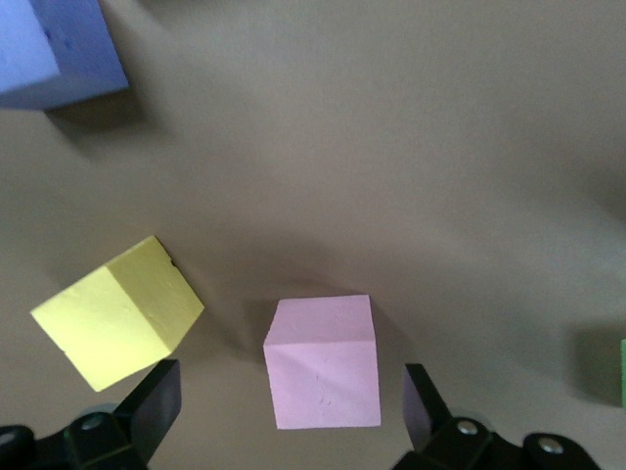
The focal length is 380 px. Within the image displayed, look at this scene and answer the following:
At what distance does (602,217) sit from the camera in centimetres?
23.5

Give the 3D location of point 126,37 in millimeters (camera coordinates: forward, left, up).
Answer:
(220, 111, 118)

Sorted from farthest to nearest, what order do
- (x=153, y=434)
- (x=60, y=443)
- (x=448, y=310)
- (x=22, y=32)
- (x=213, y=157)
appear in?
1. (x=448, y=310)
2. (x=213, y=157)
3. (x=22, y=32)
4. (x=153, y=434)
5. (x=60, y=443)

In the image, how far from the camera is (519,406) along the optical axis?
278mm

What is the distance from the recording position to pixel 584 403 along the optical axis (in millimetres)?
274

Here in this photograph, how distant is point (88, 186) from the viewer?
9.73 inches

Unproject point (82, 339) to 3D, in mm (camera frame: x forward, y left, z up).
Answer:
(215, 133, -57)

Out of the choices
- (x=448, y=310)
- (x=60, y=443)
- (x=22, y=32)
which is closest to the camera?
(x=60, y=443)

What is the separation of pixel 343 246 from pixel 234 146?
9.4 centimetres

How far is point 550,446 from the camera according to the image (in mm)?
94

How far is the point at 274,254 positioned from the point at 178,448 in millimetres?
191

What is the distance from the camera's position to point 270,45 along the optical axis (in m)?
0.217

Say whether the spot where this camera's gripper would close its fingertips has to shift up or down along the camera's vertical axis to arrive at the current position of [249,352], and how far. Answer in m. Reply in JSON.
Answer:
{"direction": "down", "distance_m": 0.021}

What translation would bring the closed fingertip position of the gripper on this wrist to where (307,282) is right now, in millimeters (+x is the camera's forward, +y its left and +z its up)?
(94, -5, 33)

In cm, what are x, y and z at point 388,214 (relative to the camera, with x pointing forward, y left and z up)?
(24.2, -4.6, 1.5)

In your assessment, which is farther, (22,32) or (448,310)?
(448,310)

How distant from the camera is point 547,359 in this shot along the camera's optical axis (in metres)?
0.266

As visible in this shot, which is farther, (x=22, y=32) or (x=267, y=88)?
(x=267, y=88)

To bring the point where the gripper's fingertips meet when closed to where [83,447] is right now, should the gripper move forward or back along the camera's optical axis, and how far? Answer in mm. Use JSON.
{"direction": "back", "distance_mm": 72}

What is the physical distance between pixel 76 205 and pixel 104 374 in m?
0.112

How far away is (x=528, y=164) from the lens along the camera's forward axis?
0.228 m

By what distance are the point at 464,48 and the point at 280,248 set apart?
0.161m

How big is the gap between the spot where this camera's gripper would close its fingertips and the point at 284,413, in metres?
0.066

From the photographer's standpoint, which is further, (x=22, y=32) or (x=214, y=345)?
(x=214, y=345)

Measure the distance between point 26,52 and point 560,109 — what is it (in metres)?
0.277

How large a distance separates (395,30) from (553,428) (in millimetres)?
300

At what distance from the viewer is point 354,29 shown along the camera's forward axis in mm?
212
